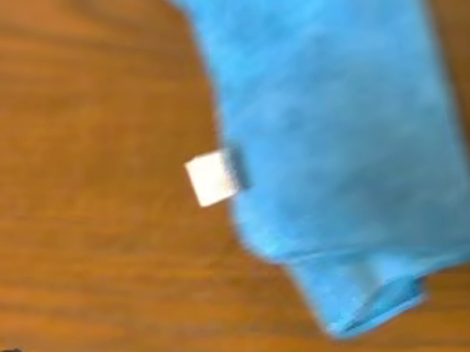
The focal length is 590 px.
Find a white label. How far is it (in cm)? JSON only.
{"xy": [210, 168], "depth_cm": 31.1}
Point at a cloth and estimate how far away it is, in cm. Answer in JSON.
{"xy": [359, 210], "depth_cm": 30.0}
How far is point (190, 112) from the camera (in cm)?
32.4
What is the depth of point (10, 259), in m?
0.295
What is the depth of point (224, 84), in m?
0.326
